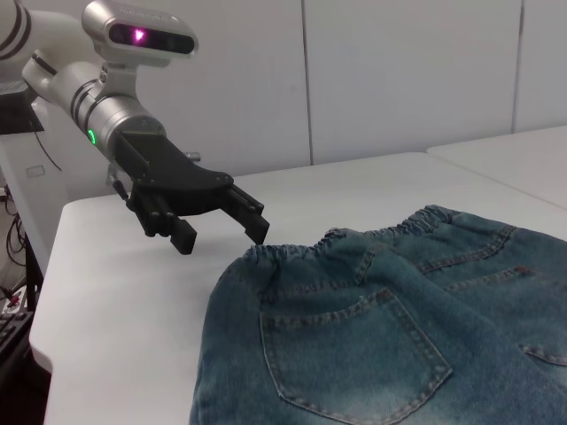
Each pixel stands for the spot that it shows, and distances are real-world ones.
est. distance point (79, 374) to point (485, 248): 15.3 in
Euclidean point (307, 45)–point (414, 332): 22.5 in
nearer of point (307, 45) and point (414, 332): Point (414, 332)
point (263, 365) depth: 15.5 in
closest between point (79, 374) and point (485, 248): Point (79, 374)
